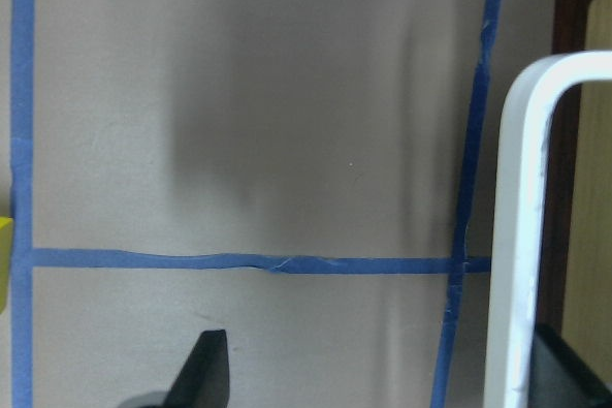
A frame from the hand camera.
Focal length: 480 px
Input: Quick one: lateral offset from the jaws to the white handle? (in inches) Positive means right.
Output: 2.2
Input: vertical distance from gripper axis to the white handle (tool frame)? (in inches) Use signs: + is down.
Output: -3.2
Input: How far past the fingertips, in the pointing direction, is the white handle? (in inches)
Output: 0.5
